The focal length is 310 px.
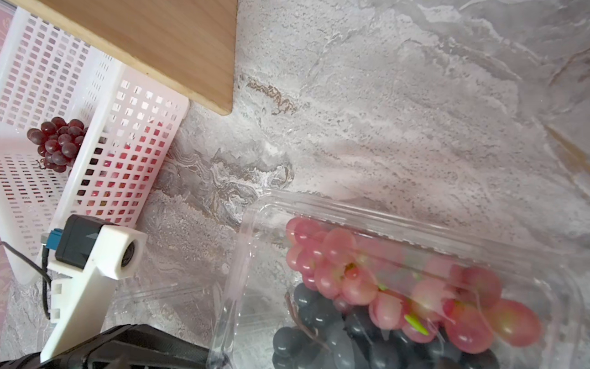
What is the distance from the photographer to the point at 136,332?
0.719 feet

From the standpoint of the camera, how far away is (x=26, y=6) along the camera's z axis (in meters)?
0.180

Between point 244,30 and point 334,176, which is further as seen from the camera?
point 244,30

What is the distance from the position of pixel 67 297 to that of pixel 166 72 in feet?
0.575

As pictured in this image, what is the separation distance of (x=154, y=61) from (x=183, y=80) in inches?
1.13

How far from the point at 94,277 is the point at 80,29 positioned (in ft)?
0.505

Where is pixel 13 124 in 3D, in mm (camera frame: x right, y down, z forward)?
(-443, -88, 461)

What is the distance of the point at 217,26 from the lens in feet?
1.033

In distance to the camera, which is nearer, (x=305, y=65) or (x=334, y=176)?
(x=334, y=176)

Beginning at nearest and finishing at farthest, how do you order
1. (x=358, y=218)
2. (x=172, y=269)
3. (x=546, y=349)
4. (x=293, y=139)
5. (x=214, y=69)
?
(x=546, y=349)
(x=358, y=218)
(x=293, y=139)
(x=214, y=69)
(x=172, y=269)

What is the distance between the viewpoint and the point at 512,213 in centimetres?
18.9

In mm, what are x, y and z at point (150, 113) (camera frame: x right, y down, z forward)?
(-146, -67, 304)

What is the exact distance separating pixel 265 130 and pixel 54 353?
225 millimetres

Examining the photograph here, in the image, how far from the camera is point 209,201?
317 mm

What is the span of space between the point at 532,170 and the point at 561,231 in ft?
0.113

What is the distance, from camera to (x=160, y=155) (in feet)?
1.133

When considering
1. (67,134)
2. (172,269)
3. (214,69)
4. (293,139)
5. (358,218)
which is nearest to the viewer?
(358,218)

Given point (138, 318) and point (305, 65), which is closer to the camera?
point (305, 65)

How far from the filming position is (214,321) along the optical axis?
28.5 centimetres

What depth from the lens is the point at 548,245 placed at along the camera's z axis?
0.585ft

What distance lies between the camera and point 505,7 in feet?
0.699

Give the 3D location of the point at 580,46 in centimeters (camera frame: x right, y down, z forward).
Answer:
(16.2, -7.3, 19.0)

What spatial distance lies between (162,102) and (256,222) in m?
0.154
